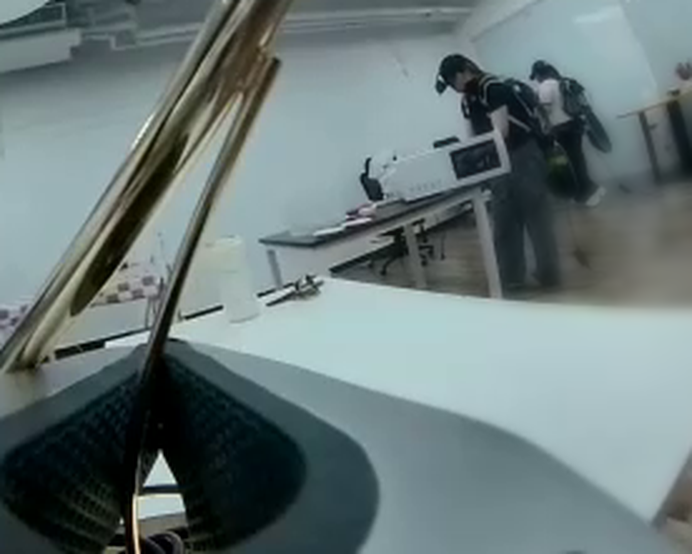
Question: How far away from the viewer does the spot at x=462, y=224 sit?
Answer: 4.87 m

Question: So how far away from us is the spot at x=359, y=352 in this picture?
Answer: 0.65 m

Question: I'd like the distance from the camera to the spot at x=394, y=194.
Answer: 2.30 m

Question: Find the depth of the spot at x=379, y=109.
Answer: 4.39 m

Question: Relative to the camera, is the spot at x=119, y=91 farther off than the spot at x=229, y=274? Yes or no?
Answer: yes

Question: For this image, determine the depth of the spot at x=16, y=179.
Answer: 2.32 m

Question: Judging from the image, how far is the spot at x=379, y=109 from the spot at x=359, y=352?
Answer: 4.27 m

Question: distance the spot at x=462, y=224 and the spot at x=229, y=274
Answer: 4.42 m

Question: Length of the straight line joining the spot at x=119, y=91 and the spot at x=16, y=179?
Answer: 1.28 m

